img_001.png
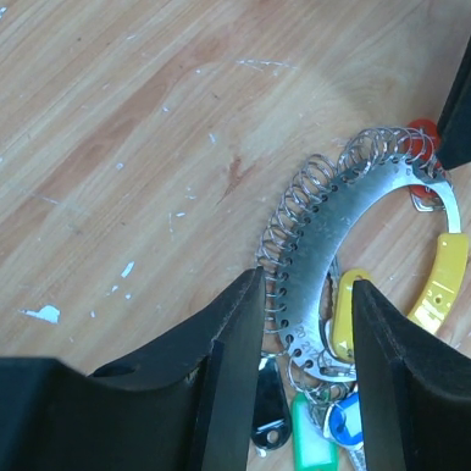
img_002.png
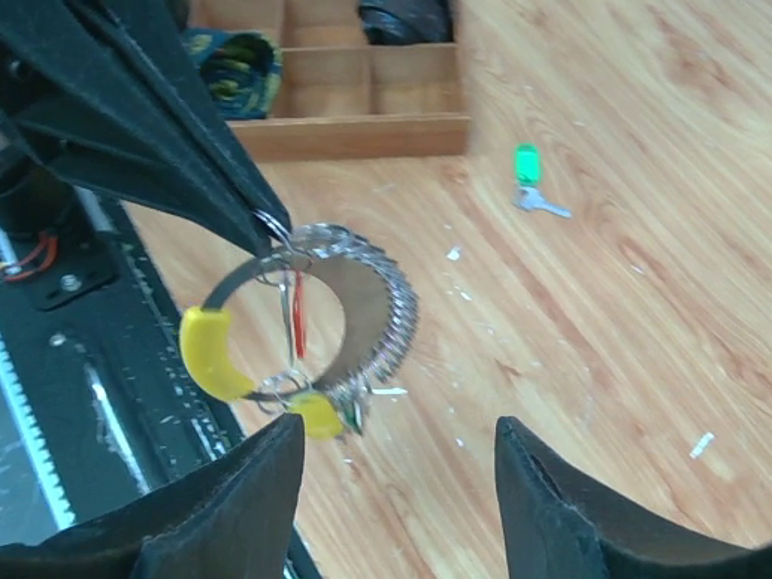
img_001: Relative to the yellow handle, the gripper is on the left.
